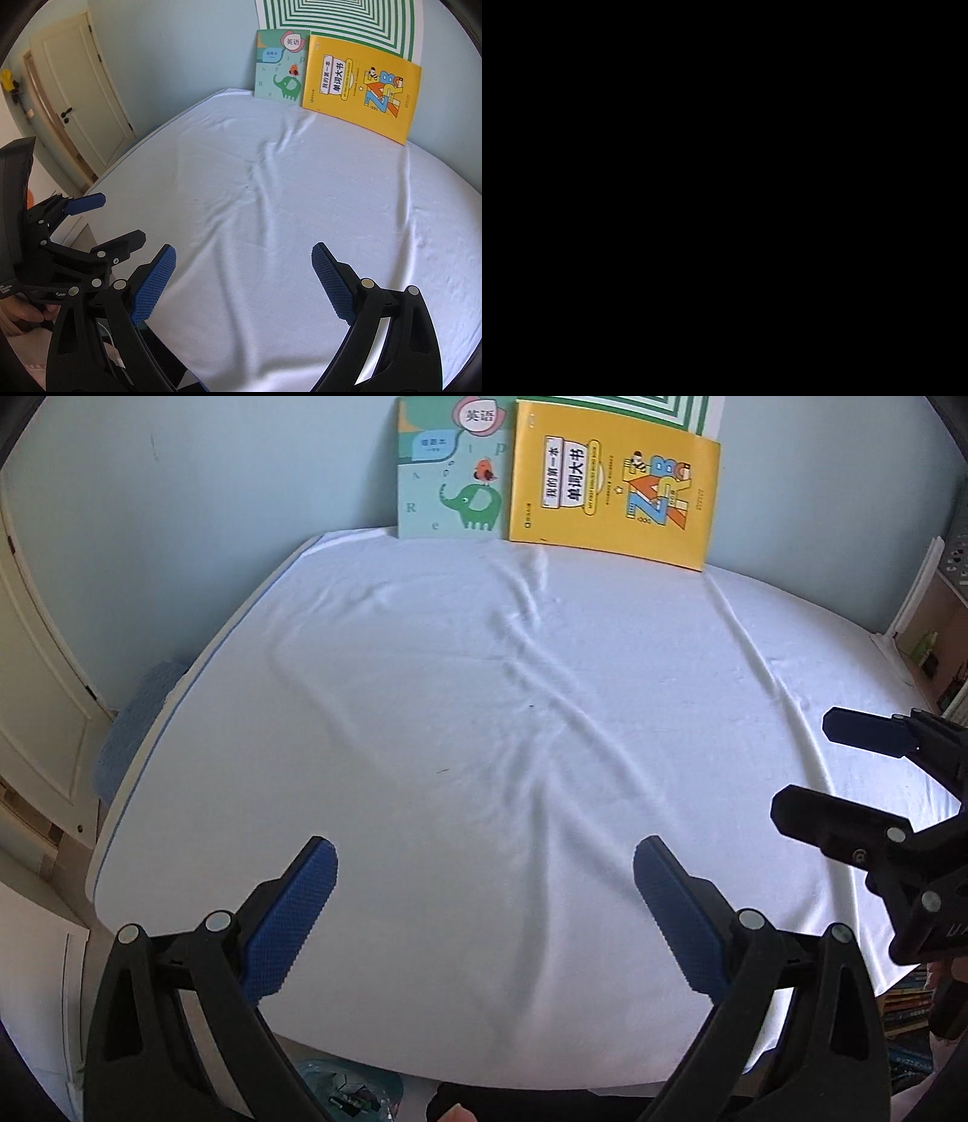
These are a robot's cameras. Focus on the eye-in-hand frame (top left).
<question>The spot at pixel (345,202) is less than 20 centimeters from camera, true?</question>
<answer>No</answer>
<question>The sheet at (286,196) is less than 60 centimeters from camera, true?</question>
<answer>Yes</answer>
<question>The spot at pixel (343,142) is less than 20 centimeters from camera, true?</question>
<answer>No</answer>
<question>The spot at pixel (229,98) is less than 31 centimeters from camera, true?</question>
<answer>No</answer>
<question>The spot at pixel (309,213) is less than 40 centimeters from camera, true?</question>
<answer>Yes</answer>
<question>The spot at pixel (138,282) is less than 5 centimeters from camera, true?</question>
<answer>No</answer>
